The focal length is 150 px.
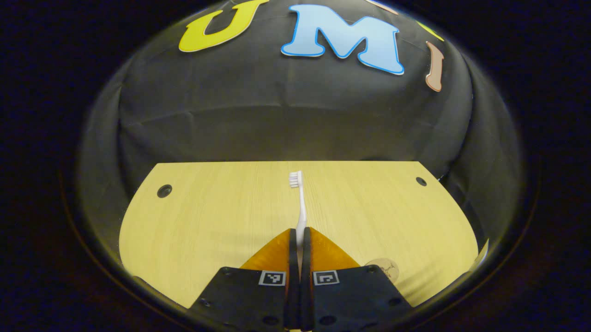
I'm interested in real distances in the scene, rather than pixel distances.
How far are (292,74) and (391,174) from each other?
51.7 cm

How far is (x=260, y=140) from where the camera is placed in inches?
18.22

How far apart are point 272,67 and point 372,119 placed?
373 millimetres

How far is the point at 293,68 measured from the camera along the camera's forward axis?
336mm

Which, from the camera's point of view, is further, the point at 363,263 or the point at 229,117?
the point at 229,117

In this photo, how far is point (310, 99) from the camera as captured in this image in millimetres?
399

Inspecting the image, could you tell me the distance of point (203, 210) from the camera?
0.944 ft

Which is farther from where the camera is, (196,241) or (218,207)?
(218,207)

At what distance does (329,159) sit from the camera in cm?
52.5

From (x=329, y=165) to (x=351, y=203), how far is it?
0.179 meters

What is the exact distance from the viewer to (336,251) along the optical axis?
94 millimetres

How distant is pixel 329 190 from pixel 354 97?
34.3cm

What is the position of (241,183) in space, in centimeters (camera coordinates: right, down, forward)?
(-15.0, 4.6, 38.2)

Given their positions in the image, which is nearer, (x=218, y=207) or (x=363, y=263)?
(x=363, y=263)

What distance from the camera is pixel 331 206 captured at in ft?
1.123

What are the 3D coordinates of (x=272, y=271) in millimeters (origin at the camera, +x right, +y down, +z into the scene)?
(-14, 70, 68)

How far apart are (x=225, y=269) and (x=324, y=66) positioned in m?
0.520

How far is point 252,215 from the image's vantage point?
302 mm

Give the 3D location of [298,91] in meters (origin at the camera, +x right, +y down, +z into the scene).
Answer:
(0.008, -0.260, 0.381)

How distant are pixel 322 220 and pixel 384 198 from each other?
0.696 feet

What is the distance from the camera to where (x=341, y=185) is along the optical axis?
41.1 centimetres
